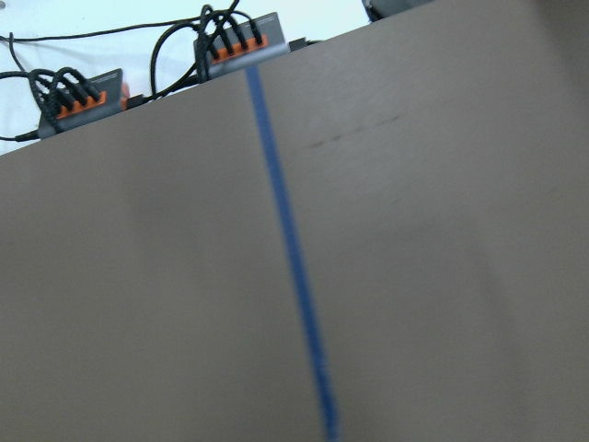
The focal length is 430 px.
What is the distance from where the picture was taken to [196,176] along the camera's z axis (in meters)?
0.320

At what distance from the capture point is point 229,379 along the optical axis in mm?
284

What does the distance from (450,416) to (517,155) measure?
6.86 inches

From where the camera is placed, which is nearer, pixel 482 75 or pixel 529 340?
pixel 529 340

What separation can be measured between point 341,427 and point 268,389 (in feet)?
0.171

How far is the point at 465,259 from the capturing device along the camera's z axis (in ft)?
0.906

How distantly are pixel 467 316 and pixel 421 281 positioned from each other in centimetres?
3.5

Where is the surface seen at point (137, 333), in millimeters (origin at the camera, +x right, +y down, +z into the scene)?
(-112, 81, 301)

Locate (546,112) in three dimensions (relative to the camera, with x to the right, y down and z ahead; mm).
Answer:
(170, -73, 288)

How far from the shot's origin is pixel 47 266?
323 millimetres

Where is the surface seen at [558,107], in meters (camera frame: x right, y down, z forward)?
(0.178, -0.076, 0.288)

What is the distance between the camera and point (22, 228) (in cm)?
33.3

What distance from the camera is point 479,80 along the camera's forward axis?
30.1cm

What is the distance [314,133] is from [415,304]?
0.139 m

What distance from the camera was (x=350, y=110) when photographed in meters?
0.311

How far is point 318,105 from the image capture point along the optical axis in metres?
0.316

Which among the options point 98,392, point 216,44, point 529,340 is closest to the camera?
point 529,340

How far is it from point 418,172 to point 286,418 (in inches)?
7.28

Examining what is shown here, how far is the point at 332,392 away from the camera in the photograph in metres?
0.272

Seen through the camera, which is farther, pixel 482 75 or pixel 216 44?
pixel 216 44

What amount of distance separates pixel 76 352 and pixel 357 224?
0.721ft

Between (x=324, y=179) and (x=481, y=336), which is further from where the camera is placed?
(x=324, y=179)

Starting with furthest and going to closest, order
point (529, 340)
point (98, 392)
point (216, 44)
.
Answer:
point (216, 44)
point (98, 392)
point (529, 340)
